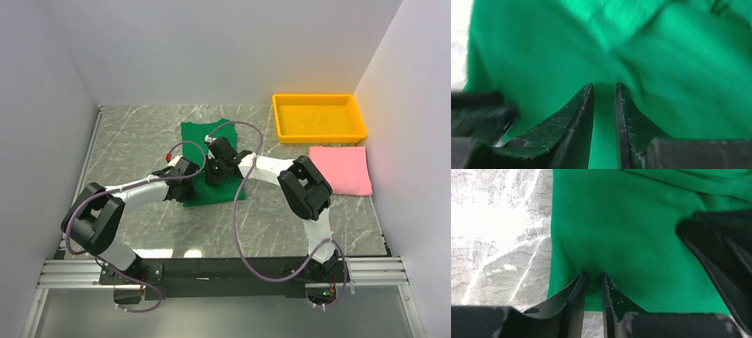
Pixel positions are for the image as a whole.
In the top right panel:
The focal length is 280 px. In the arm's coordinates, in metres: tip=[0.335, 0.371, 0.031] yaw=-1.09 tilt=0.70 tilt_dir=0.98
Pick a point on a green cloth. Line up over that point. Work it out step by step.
Green cloth: pixel (687, 73)
Going straight down, the gripper lands at: (606, 90)
Gap right in the picture ≈ 0.043 m
Gap up in the picture ≈ 0.017 m
Picture right, in the arm's axes = (cos(yaw), sin(yaw)) = (cos(-1.09), sin(-1.09)) = (0.462, -0.887)
Picture up, in the arm's axes = (-sin(yaw), cos(yaw)) = (0.887, 0.462)
Move = gap right × picture right + gap up × picture up = 0.043 × (0.462, -0.887) + 0.017 × (0.887, 0.462) = (0.035, -0.030) m
New position = tip + move = (0.335, 0.371) + (0.035, -0.030) = (0.370, 0.341) m
Length of the move = √(0.035² + (-0.030)²) = 0.046 m
Lined up already (within 0.02 m)? 0.046 ≥ 0.02, so no
